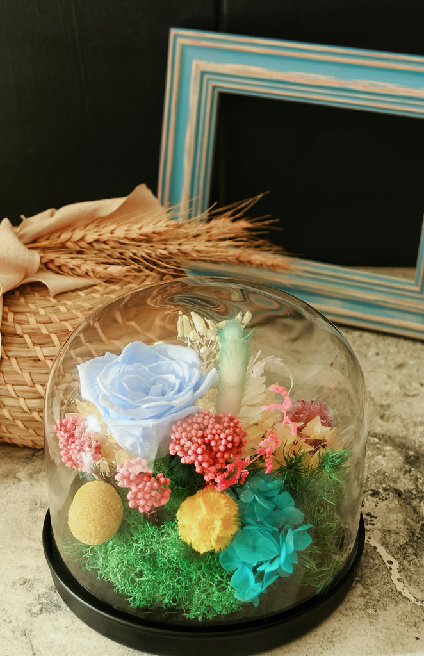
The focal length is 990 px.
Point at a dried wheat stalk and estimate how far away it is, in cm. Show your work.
Pixel: (160, 244)
Edge pixels: (28, 246), (280, 248)
Span in the image = sqrt((280 - 28)^2 + (248 - 246)^2) = 252 px
Actual span: about 14.8 cm
Depth = focal length * actual span / span in the image = 990 * 14.8 / 252 = 58.1 cm
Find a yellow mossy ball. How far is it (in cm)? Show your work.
Pixel: (95, 513)
Edge pixels: (86, 544), (104, 482)
Span in the image = sqrt((104 - 86)^2 + (544 - 482)^2) = 65 px
Actual span: about 2.8 cm
Depth = focal length * actual span / span in the image = 990 * 2.8 / 65 = 42.6 cm
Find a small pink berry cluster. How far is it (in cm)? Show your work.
Pixel: (207, 441)
Edge pixels: (169, 446), (244, 436)
Span in the image = sqrt((244 - 169)^2 + (446 - 436)^2) = 76 px
Actual span: about 3.1 cm
Depth = focal length * actual span / span in the image = 990 * 3.1 / 76 = 40.4 cm
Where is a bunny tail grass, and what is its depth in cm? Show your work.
Pixel: (232, 366)
Edge pixels: (229, 412), (236, 320)
Span in the image = sqrt((236 - 229)^2 + (412 - 320)^2) = 92 px
Actual span: about 4.0 cm
Depth = focal length * actual span / span in the image = 990 * 4.0 / 92 = 43.0 cm
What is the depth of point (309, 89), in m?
0.673
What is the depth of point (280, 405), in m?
0.438
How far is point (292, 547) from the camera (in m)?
0.423
